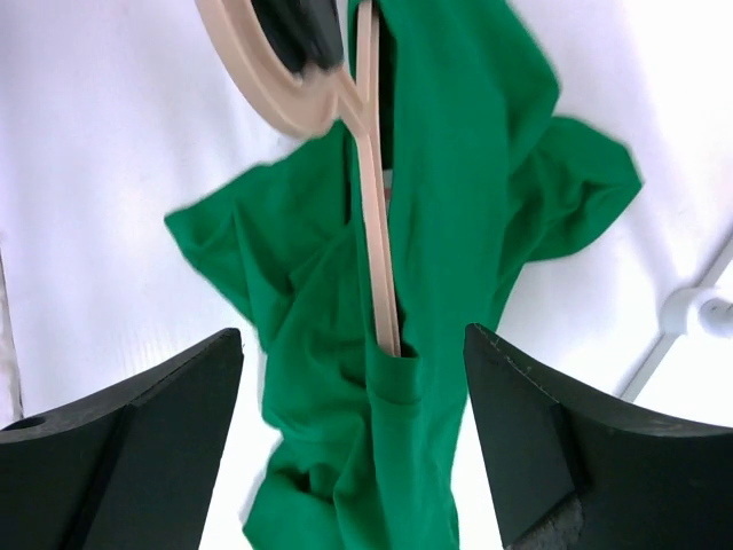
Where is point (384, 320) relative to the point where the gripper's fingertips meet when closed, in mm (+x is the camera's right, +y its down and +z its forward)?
(12, -1, 45)

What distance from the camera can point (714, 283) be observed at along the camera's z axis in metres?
0.38

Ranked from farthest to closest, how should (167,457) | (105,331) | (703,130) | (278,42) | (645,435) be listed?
1. (703,130)
2. (105,331)
3. (278,42)
4. (167,457)
5. (645,435)

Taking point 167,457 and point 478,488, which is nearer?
point 167,457

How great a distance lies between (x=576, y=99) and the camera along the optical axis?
402 millimetres

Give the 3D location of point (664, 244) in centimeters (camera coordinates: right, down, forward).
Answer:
(26.2, -3.0, 39.6)

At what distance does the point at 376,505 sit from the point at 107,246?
268mm

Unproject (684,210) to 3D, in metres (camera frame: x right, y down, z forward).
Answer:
(0.284, -0.061, 0.403)

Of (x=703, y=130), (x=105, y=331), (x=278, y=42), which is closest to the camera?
(x=278, y=42)

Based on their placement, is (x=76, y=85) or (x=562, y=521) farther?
(x=76, y=85)

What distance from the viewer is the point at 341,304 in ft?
1.07

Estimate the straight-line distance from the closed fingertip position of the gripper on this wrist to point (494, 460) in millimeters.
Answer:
58

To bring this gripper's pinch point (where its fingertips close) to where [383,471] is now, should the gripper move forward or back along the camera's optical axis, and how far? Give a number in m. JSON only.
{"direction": "forward", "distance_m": 0.061}

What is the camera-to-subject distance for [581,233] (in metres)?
0.38

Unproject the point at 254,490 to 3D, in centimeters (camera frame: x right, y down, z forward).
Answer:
(-8.4, 15.7, 33.2)

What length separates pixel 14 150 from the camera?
13.41 inches

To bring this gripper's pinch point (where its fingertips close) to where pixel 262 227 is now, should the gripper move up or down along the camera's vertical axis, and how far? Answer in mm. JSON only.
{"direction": "up", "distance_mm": 58}

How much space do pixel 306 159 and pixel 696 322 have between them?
0.34 m

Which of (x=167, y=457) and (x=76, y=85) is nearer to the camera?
(x=167, y=457)

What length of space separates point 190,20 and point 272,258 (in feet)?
0.70

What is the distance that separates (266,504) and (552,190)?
321mm

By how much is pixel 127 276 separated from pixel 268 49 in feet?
0.92

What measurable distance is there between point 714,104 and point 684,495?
505 millimetres

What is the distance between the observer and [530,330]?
1.219 feet

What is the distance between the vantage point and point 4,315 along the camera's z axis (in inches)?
12.80

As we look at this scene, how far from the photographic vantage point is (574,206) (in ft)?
1.22

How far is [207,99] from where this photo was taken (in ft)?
1.19
